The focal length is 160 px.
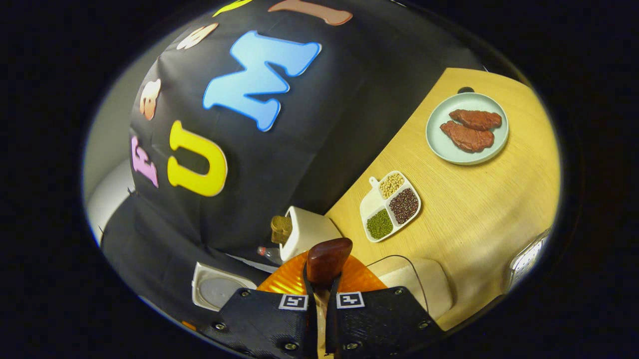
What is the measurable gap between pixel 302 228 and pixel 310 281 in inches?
12.10

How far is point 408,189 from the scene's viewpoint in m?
0.307

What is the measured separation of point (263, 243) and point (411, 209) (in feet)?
2.287

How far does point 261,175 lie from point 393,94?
520 mm

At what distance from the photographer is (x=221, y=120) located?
16.11 inches

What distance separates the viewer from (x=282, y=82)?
353mm

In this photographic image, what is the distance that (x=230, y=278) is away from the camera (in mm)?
383

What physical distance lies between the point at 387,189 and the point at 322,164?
8.89 inches

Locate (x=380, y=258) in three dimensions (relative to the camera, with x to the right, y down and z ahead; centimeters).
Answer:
(13.1, 18.9, 30.0)

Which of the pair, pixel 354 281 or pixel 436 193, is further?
pixel 436 193

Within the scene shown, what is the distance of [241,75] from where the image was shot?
32.6 centimetres

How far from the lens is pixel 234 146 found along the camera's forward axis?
1.525ft

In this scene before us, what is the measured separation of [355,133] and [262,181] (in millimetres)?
358

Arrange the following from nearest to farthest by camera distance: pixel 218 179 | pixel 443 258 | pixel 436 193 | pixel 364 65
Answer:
pixel 443 258
pixel 436 193
pixel 364 65
pixel 218 179

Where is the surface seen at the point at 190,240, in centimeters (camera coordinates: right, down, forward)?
(-72.0, 36.3, 61.5)

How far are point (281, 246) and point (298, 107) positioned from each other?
45.5 cm

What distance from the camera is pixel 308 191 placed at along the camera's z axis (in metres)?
0.571

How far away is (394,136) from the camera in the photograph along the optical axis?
0.445 m

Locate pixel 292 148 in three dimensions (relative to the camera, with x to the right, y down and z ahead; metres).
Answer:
(-0.087, -0.119, 0.475)

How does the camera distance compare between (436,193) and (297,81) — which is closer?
(436,193)

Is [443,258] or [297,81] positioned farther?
[297,81]

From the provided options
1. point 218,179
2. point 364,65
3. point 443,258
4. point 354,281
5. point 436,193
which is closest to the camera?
point 354,281

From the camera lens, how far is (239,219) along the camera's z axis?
0.642 m
